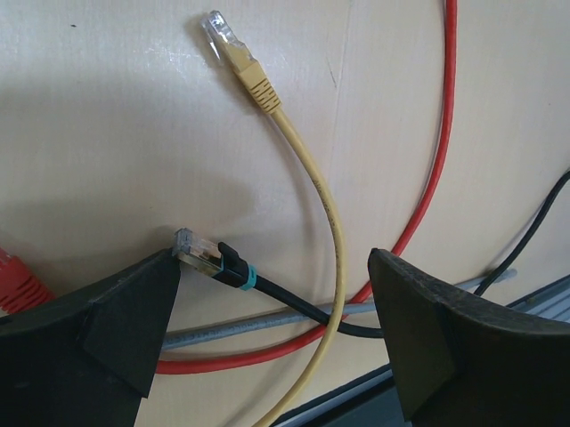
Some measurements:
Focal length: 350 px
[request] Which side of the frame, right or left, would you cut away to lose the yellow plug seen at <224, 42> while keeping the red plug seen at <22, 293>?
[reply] Right.
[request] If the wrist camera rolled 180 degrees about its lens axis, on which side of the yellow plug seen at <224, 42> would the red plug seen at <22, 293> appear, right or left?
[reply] Right.
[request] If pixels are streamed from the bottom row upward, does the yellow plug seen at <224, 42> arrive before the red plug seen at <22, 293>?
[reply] No.
